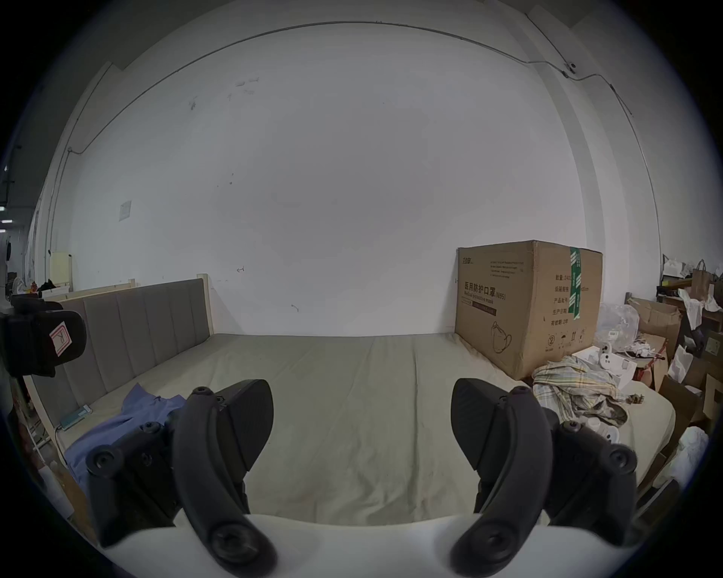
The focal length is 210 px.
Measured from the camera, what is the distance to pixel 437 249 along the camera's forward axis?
44.72 inches

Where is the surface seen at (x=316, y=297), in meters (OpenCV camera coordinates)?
(-0.244, 0.044, 1.149)

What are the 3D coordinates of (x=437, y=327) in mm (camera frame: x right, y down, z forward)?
(446, 227, 1191)

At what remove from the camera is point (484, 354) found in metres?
0.835

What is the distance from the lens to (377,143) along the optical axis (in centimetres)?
105.0

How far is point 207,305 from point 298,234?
72.6 centimetres

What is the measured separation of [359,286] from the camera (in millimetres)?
1149

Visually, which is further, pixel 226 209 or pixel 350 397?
pixel 226 209

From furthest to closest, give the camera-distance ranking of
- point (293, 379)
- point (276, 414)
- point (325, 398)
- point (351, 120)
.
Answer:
point (351, 120)
point (293, 379)
point (325, 398)
point (276, 414)

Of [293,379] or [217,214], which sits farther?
[217,214]

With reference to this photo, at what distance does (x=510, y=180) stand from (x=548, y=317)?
3.242 feet

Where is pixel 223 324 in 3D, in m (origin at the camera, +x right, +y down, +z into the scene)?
(-0.865, 0.221, 1.150)

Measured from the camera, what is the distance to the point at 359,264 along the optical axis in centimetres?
113.6

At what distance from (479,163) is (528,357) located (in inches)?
44.83

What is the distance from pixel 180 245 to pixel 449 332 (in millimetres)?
1829

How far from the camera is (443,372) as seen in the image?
72.1 centimetres

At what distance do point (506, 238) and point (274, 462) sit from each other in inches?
58.38

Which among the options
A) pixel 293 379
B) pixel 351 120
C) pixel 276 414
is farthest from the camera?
pixel 351 120

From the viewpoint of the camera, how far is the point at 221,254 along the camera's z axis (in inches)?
43.41

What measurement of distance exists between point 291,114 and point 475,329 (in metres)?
1.638

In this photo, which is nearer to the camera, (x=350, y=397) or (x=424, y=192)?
(x=350, y=397)

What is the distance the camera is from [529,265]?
0.567 meters

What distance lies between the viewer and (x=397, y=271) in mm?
1146
